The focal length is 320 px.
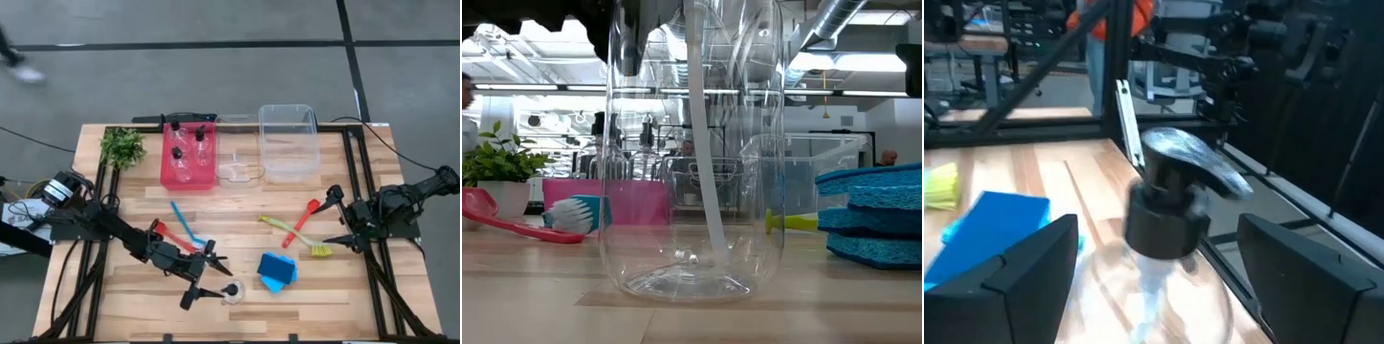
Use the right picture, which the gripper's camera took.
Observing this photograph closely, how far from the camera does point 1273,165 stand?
238.1cm

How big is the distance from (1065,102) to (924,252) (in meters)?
3.117

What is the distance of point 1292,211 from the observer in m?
2.099

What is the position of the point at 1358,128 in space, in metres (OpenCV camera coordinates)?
(1.102, -0.238, 1.786)

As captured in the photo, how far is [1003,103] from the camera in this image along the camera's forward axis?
1.555 ft

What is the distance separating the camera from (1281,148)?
7.502 feet

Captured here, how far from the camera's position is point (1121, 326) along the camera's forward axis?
0.386 ft

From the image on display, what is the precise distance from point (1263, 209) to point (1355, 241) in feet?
1.685

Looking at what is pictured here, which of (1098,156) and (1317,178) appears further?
(1317,178)

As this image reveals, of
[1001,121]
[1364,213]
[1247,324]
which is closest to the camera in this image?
[1247,324]

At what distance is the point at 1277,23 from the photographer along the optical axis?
549mm

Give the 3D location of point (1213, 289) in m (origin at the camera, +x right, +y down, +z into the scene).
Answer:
(0.024, 0.048, 0.131)

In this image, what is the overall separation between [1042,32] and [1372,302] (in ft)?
8.037

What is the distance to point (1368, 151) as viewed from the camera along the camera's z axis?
1767mm

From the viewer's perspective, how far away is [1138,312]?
0.385ft

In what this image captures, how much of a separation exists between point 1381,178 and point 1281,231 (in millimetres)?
2007

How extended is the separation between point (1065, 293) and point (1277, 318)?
0.193ft

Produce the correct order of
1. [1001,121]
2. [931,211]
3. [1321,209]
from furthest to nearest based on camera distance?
[1321,209] → [1001,121] → [931,211]

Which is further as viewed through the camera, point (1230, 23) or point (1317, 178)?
point (1317, 178)

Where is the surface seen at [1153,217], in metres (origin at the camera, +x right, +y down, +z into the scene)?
(-0.001, 0.015, 0.105)

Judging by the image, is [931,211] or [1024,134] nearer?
[931,211]

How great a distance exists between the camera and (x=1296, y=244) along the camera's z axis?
0.270 feet

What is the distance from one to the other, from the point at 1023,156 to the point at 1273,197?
202.7cm
